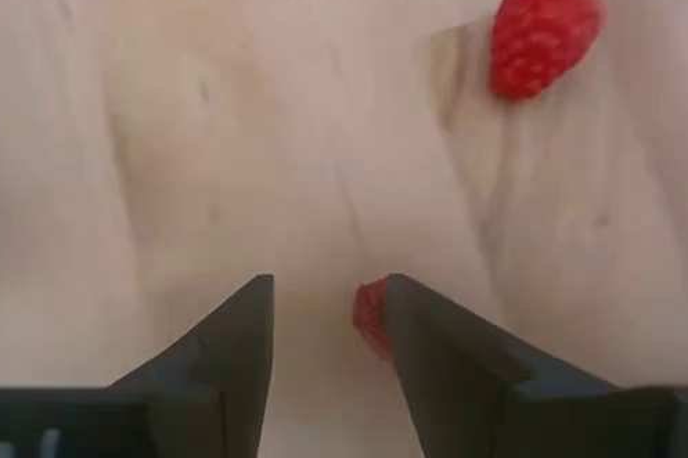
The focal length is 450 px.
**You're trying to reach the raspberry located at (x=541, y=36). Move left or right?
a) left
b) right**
b

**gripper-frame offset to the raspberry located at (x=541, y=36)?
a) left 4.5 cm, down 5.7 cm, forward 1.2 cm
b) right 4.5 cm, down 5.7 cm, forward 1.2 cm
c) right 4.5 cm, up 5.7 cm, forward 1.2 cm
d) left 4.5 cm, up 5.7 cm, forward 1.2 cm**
c

